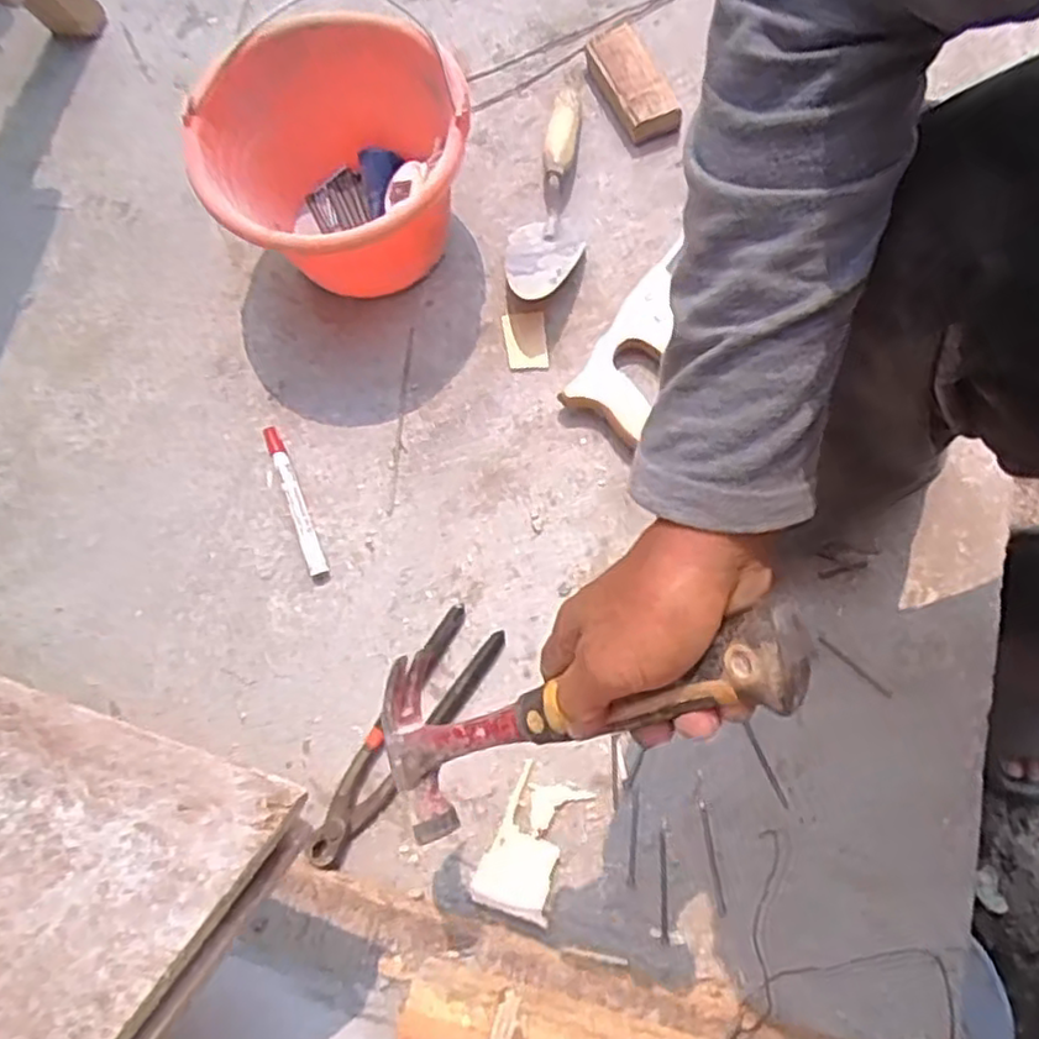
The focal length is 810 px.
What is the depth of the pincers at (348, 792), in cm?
67.2
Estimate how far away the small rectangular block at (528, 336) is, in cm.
79.1
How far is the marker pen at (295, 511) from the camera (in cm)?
73.7
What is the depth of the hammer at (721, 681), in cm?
39.0
